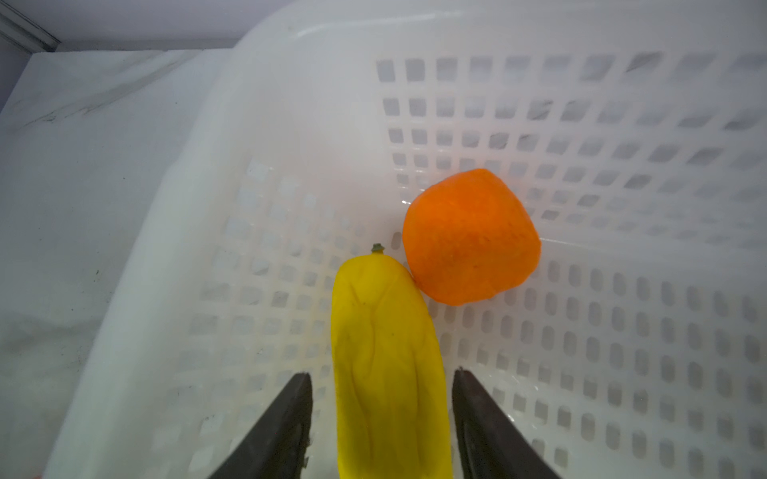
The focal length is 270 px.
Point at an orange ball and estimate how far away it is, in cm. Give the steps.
Location: (468, 236)
Opposite edges: (440, 182), (494, 295)
Span in the image = √((494 − 440)² + (295 − 182)²) = 125 px
Actual span ≈ 5.0 cm
Depth = focal length × actual span / span in the image = 270 × 5.0 / 125 = 10.8 cm
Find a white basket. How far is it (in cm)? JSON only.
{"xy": [622, 166], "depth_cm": 10.1}
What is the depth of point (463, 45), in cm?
8.3
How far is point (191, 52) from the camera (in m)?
0.276
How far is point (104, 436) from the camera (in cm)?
7.0
